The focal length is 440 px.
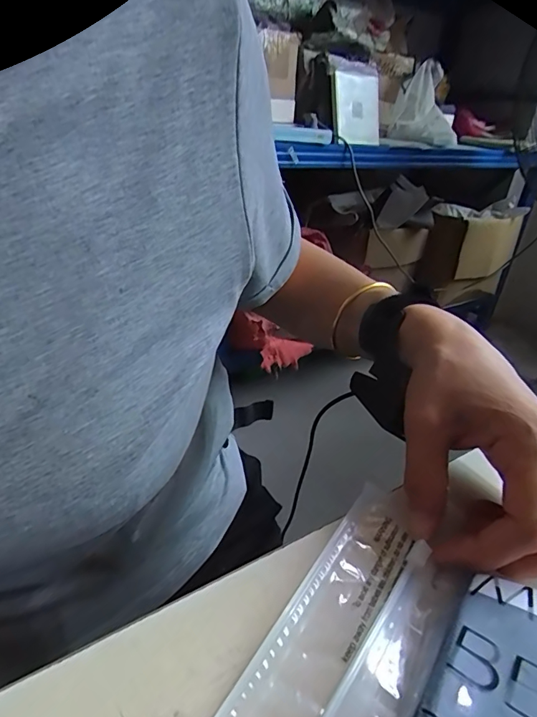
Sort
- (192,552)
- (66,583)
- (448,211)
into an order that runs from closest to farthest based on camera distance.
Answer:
(66,583)
(192,552)
(448,211)

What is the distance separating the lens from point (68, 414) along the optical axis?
17.9 centimetres

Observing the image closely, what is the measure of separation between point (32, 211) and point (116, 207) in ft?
0.098

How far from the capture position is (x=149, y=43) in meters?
0.159

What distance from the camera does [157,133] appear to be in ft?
0.559

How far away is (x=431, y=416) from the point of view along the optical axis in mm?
218

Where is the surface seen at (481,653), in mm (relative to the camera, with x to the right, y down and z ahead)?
(74, 102, 154)

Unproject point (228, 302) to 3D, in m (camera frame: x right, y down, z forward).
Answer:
(-0.021, -0.030, 0.235)

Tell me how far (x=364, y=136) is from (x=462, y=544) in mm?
1204

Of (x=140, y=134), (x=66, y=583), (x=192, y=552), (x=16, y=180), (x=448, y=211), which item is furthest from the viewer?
(x=448, y=211)

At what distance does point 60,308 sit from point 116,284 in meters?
0.023

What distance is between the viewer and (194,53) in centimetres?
16.9

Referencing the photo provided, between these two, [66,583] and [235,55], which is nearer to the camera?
[235,55]

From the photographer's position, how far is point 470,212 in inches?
61.26

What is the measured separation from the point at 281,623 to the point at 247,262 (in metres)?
0.165

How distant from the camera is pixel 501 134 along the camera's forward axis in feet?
4.869

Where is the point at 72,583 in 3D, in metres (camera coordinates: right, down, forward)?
(-0.121, 0.139, 0.275)

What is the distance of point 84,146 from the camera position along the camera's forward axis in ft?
0.508

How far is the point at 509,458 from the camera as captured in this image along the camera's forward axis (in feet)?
0.650

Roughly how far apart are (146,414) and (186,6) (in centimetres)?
16.0

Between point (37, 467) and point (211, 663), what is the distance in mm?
102

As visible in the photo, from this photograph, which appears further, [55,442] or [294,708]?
[55,442]

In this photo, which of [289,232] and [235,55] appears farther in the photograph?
[289,232]
